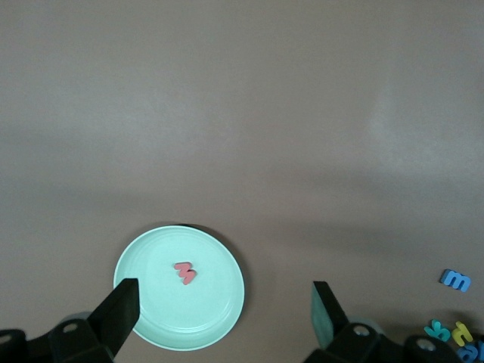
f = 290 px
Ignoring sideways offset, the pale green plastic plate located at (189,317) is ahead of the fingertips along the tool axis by 28.7 cm.
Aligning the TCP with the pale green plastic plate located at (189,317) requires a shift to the left.
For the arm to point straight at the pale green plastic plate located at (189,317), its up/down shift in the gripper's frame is 17.5 cm down.
